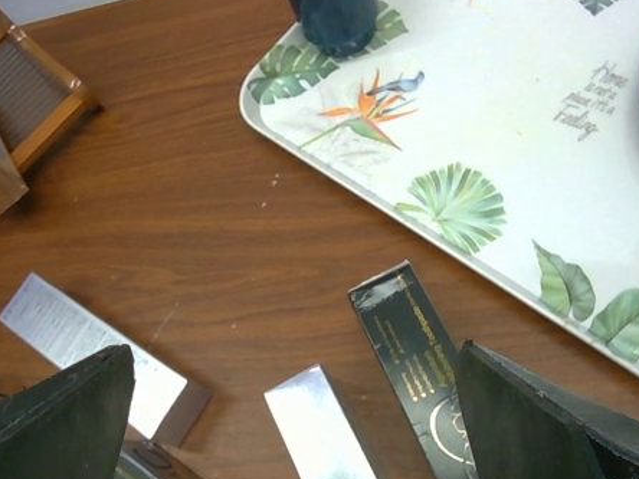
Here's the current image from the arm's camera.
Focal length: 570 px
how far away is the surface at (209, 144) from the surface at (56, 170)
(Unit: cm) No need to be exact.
~15 cm
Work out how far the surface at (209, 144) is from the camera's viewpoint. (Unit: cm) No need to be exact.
~48 cm
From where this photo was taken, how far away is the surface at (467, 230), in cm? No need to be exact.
~38 cm
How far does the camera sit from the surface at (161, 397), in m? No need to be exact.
~0.34 m
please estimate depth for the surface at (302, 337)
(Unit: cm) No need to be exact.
~38 cm
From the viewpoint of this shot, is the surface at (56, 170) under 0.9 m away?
Yes
